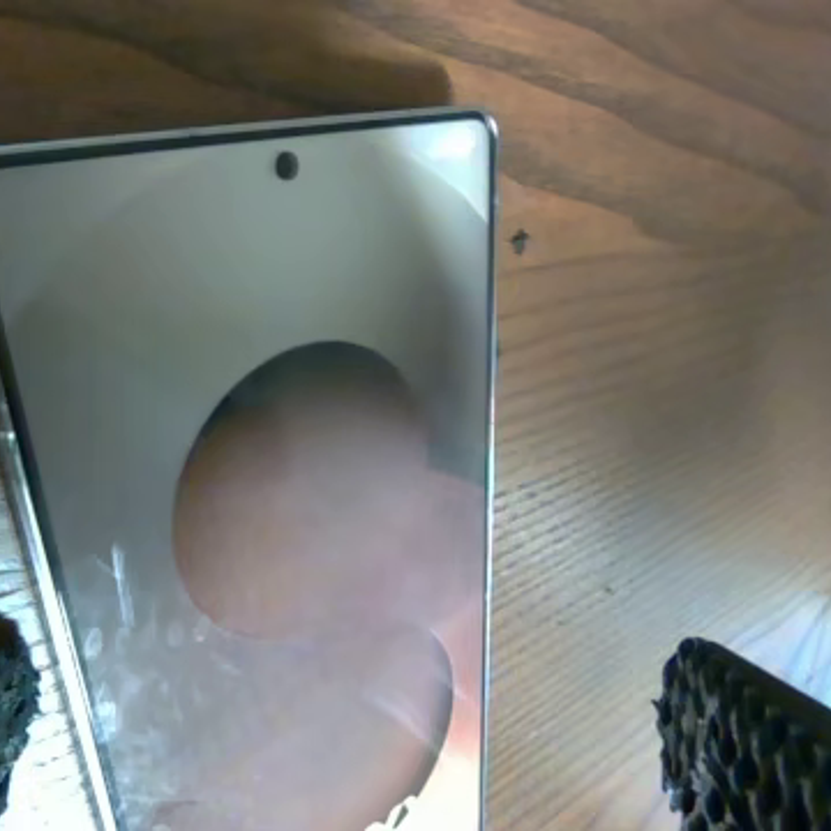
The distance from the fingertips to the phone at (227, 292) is 5.1 cm.
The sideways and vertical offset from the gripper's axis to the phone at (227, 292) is 1.4 cm left and 4.5 cm up.
